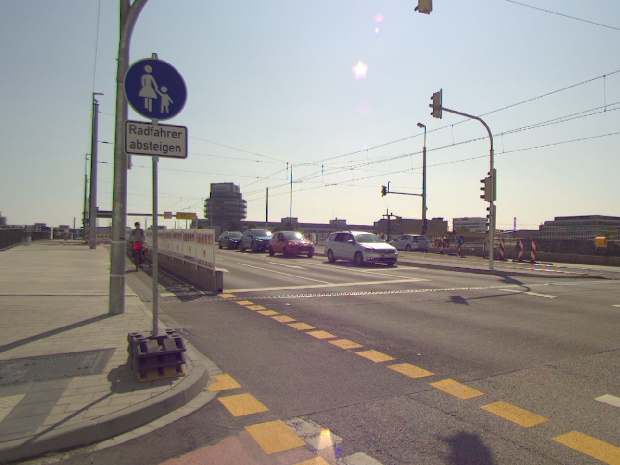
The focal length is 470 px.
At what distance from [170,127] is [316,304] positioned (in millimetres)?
5313

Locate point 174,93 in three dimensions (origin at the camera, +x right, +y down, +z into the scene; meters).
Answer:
(-1.37, -1.37, 4.99)

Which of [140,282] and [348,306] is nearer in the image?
[348,306]

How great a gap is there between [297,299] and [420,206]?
3752 cm

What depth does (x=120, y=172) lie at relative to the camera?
794 cm

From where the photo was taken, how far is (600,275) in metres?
13.9

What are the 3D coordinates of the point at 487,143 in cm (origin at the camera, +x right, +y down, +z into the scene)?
(670, -321, 1726)

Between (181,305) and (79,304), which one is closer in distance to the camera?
(79,304)

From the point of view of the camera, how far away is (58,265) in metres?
16.1

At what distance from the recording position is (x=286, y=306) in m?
9.12

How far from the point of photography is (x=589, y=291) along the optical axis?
1069 centimetres

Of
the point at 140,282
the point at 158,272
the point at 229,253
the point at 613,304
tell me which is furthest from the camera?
the point at 229,253

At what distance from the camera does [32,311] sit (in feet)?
25.2

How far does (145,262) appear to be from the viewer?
2079cm

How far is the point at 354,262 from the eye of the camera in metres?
20.2

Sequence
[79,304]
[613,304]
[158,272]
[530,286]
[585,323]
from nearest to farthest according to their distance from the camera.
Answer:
[585,323], [79,304], [613,304], [530,286], [158,272]

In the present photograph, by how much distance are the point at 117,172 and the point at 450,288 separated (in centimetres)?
769

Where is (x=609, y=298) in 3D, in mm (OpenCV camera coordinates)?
(6351, 1358, 9526)

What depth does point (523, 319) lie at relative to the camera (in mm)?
7680

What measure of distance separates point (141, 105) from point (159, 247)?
1673 cm

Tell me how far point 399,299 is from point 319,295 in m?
1.79

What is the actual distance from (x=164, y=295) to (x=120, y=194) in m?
3.53
